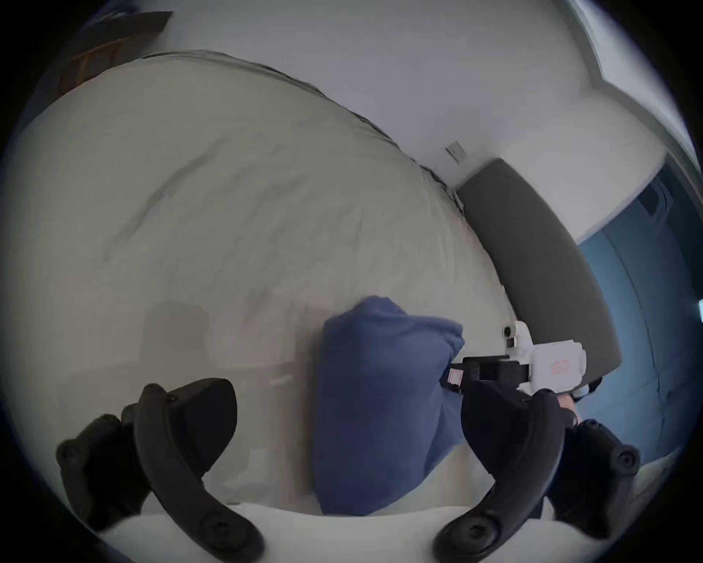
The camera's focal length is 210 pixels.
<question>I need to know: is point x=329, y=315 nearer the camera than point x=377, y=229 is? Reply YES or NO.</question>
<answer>YES</answer>
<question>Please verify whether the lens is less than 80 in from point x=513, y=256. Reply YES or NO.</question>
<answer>YES</answer>
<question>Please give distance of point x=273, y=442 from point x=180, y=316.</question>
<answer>About 4.2 in, straight-line.</answer>
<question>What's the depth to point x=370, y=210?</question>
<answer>Looks like 13.6 in.</answer>
